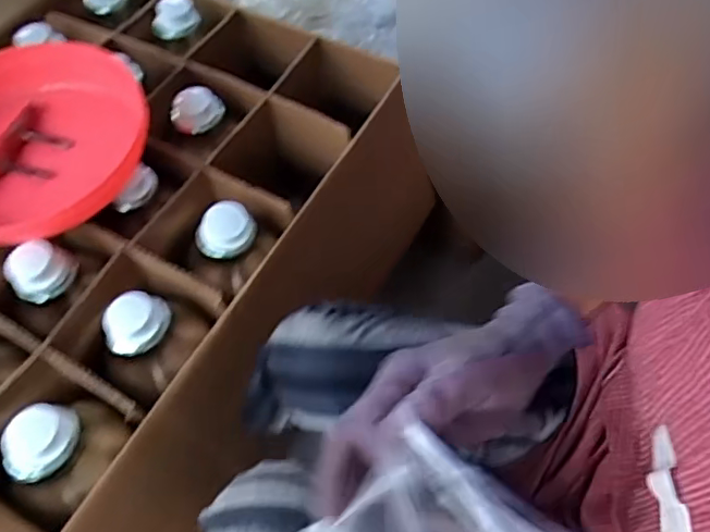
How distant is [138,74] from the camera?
0.687 meters

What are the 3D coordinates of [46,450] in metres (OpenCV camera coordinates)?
(-0.237, 0.141, 0.486)

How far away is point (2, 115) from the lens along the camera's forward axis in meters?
0.636

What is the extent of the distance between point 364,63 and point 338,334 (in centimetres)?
40.7

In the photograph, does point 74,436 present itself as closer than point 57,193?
Yes

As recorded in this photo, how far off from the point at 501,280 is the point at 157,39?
2.085ft

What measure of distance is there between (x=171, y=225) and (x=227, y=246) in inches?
2.70

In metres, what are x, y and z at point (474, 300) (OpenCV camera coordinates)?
(0.197, 0.056, 1.015)

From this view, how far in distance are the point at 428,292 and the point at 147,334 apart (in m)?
0.532

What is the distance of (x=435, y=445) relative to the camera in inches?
12.21

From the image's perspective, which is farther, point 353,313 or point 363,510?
point 353,313

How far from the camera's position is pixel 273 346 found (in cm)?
47.4

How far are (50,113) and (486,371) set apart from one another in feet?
1.774

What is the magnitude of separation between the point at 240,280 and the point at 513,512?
369 mm

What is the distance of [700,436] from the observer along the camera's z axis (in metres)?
0.287

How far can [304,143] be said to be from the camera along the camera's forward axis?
0.709 meters

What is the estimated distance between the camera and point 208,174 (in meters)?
0.619

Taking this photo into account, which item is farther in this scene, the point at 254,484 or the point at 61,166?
the point at 61,166

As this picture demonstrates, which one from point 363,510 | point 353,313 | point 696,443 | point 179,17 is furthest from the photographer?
point 179,17

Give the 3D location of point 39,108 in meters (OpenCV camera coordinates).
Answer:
(-0.331, -0.167, 0.644)

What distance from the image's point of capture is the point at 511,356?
353mm

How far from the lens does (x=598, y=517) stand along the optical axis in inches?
17.67

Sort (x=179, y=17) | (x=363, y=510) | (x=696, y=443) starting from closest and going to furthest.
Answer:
1. (x=696, y=443)
2. (x=363, y=510)
3. (x=179, y=17)
